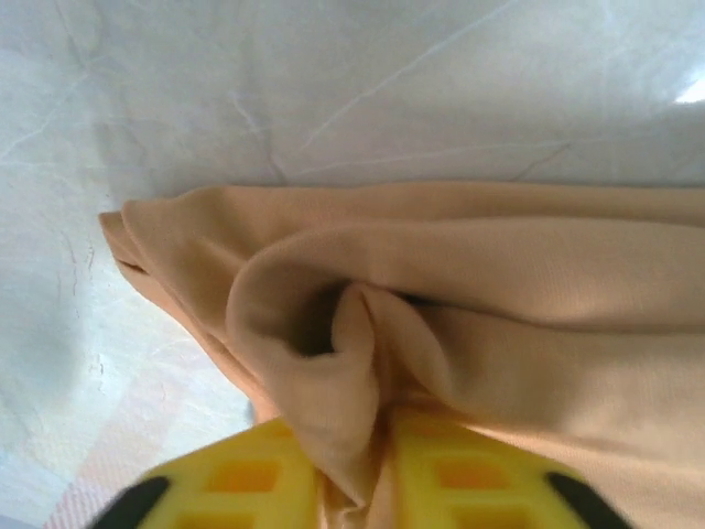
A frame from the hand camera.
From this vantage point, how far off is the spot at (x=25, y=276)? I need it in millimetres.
139 millimetres
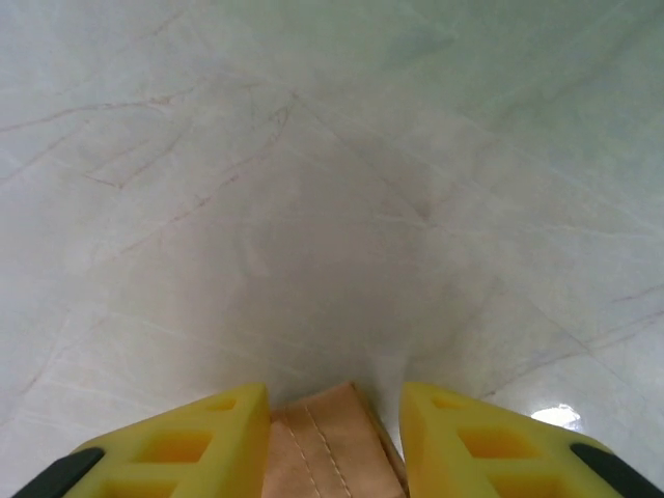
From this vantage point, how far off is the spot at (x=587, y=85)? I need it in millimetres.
81 millimetres
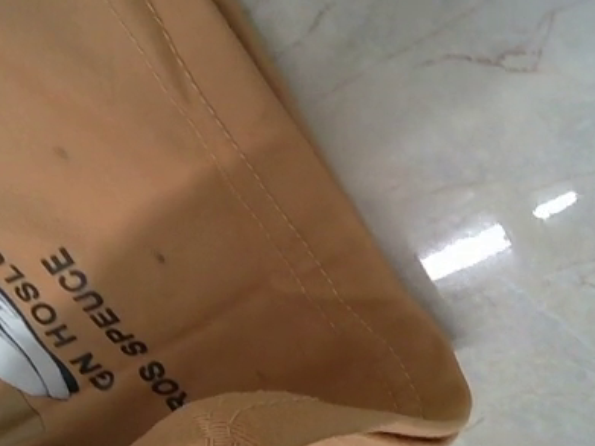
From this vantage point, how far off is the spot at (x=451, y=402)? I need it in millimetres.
142 millimetres
